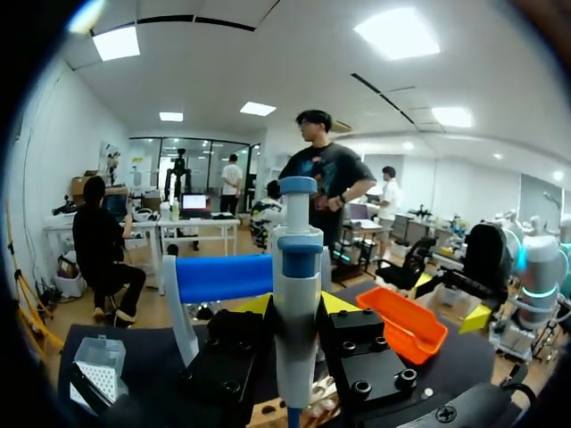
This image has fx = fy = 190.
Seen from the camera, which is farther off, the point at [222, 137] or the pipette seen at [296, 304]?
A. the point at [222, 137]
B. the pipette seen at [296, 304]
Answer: A
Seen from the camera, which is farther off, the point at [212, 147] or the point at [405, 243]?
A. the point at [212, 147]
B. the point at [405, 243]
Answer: A
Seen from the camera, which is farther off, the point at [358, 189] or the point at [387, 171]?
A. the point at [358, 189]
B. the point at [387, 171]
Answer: B
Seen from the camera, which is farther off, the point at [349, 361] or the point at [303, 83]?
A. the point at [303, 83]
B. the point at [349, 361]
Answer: A
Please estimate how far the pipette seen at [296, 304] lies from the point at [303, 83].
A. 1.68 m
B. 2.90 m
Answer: B
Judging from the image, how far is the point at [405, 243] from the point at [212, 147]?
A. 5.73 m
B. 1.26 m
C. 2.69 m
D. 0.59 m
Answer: A
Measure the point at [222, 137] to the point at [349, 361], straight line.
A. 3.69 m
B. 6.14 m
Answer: B
